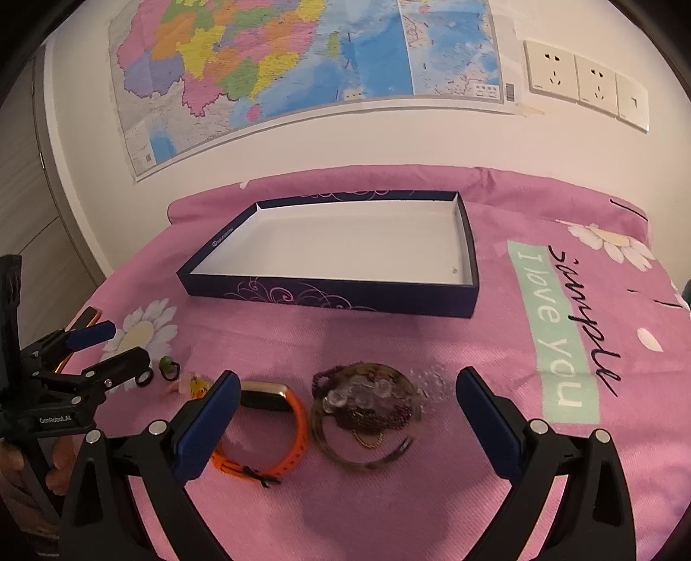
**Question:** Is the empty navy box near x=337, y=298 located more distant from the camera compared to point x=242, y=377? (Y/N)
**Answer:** Y

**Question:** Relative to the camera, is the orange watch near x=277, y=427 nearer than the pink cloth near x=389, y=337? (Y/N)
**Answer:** Y

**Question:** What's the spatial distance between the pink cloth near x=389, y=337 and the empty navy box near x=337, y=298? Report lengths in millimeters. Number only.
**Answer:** 51

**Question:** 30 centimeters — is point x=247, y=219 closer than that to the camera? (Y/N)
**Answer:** N

